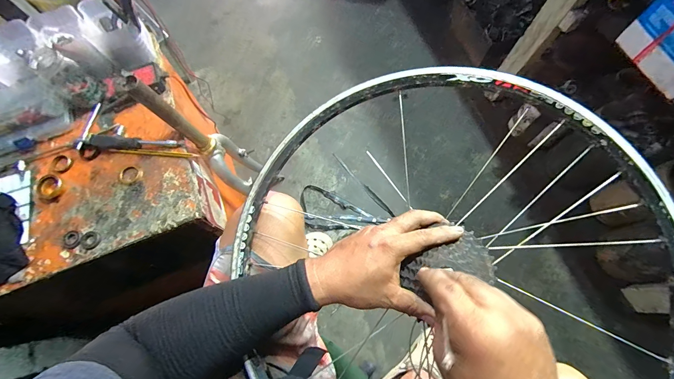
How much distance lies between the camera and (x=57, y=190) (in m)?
0.54

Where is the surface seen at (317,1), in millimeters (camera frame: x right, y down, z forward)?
(-83, -824, 1343)

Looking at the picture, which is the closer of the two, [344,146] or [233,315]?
[233,315]

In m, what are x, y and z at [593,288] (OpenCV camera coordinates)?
(0.750, 0.289, 0.900)

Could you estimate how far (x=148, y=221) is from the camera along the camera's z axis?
1.748ft

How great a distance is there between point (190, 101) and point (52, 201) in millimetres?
352

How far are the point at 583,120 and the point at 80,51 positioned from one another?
2.787 ft

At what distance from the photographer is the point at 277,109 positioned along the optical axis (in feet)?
3.88

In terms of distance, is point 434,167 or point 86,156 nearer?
point 86,156

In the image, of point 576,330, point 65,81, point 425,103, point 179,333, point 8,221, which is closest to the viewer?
point 179,333

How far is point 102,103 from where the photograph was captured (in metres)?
0.60

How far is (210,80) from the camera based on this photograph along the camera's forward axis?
1216 millimetres

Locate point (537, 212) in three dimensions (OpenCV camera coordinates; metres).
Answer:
(0.680, 0.078, 1.044)

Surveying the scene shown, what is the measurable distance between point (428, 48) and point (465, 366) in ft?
4.37

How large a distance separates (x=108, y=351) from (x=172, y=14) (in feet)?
4.73

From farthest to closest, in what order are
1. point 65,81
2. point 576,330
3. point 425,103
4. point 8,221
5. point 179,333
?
point 425,103 > point 576,330 > point 65,81 > point 8,221 > point 179,333

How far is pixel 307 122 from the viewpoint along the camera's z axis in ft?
1.51

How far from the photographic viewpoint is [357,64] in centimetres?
128.3

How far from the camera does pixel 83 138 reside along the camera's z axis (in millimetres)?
575

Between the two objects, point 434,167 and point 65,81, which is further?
point 434,167

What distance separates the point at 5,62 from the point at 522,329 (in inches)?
34.32

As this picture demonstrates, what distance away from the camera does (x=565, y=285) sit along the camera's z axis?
3.093ft

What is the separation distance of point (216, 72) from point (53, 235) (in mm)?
897
